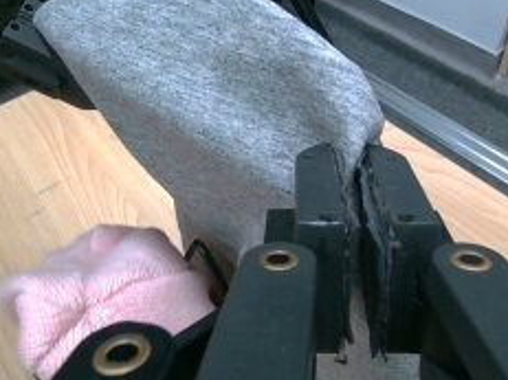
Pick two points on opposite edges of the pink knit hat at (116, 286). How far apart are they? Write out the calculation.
Real size ~ 5.7 cm
Edge pixels: (17, 324), (186, 261)
Size in the image = sqrt((186 - 17)**2 + (324 - 261)**2) = 180 px
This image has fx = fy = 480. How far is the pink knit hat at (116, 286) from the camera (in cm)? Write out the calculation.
Depth = focal length * real size / size in the image = 480 * 5.7 / 180 = 15.2 cm
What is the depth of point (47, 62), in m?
0.162
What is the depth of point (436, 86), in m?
1.410
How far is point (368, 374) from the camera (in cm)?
11.2
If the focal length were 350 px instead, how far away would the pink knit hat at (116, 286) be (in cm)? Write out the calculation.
Depth = focal length * real size / size in the image = 350 * 5.7 / 180 = 11.1 cm
